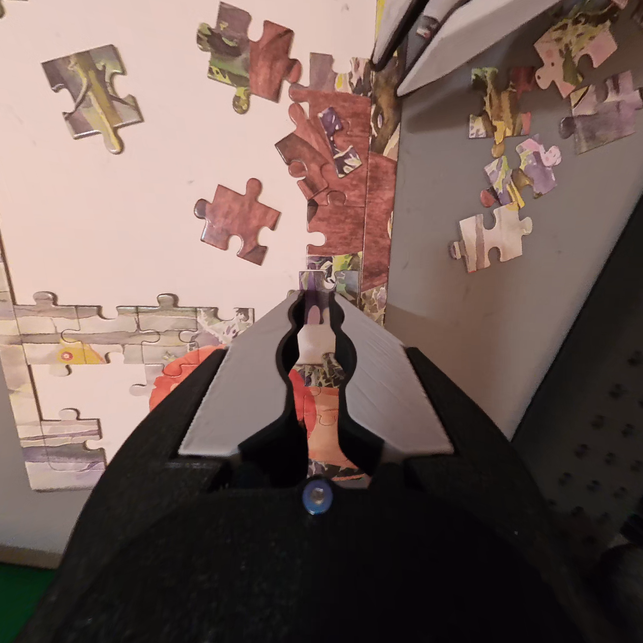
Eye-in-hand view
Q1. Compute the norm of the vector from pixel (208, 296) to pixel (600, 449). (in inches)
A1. They're about 10 in apart.

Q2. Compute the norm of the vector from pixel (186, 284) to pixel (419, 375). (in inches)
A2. They're about 5 in apart.

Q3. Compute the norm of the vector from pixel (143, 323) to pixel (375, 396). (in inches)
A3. They're about 6 in apart.

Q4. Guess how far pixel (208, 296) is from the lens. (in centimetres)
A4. It's roughly 15 cm from the lens.

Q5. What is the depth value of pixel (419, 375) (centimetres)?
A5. Close to 8 cm.

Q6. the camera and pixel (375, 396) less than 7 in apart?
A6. Yes.

